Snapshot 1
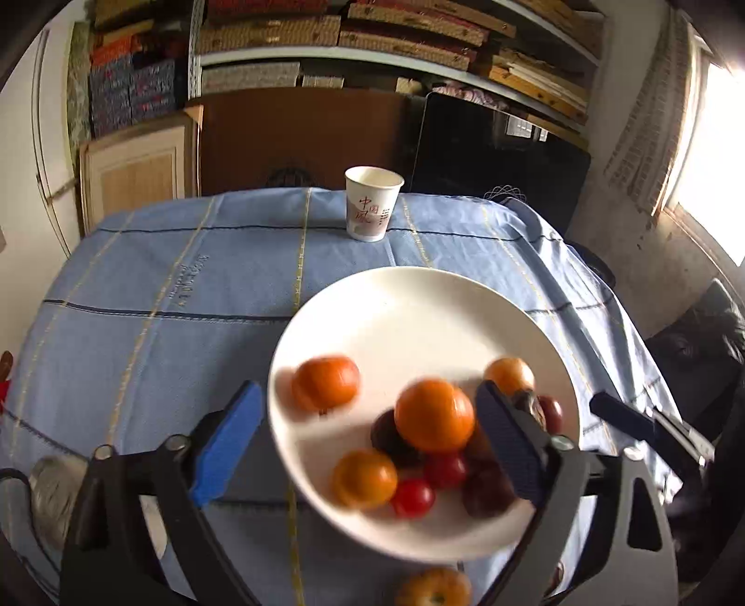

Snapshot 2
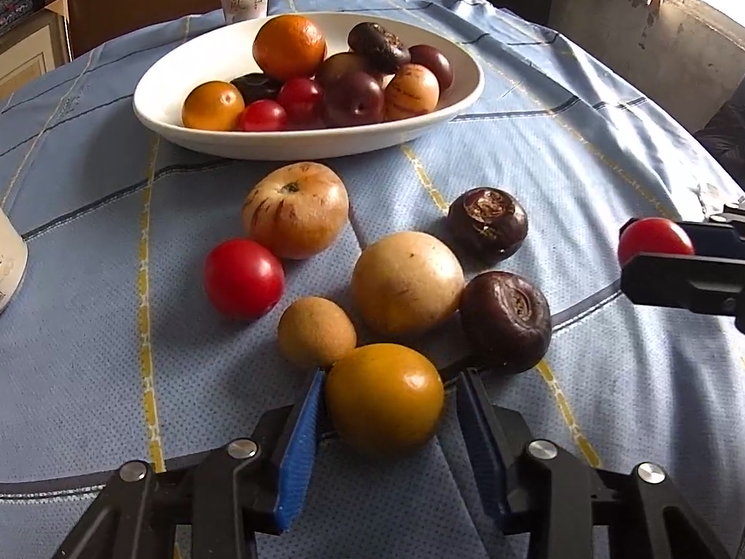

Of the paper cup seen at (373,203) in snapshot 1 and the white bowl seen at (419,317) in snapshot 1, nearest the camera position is the white bowl.
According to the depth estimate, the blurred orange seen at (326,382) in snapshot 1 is 17.4 cm from the camera.
